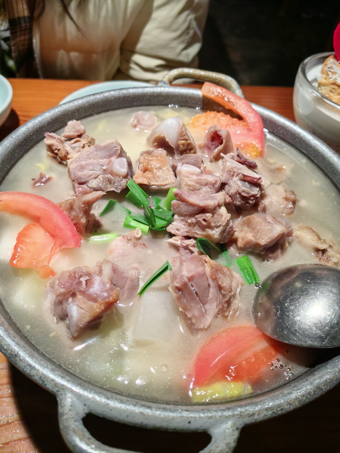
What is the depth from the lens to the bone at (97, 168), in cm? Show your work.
Edge pixels: (71, 178), (131, 161)
Actual size across the line of sight ≈ 5.6 cm
Size in the image = √((131 − 71)² + (178 − 161)²) = 62 px
Focal length ≈ 350 px
Distance from the camera = focal length × actual size ÷ size in the image = 350 × 5.6 ÷ 62 = 31.6 cm
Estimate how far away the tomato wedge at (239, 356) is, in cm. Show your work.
Edge pixels: (196, 358), (284, 351)
Actual size across the line of sight ≈ 5.8 cm
Size in the image = √((284 − 196)² + (358 − 351)²) = 88 px
Distance from the camera = focal length × actual size ÷ size in the image = 350 × 5.8 ÷ 88 = 23.1 cm
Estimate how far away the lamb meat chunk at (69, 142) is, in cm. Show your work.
Edge pixels: (48, 154), (84, 128)
Actual size across the line of sight ≈ 4.3 cm
Size in the image = √((84 − 48)² + (154 − 128)²) = 44 px
Distance from the camera = focal length × actual size ÷ size in the image = 350 × 4.3 ÷ 44 = 34.2 cm
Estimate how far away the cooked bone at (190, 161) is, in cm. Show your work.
Edge pixels: (171, 164), (203, 162)
Actual size across the line of sight ≈ 2.8 cm
Size in the image = √((203 − 171)² + (164 − 162)²) = 32 px
Distance from the camera = focal length × actual size ÷ size in the image = 350 × 2.8 ÷ 32 = 30.6 cm
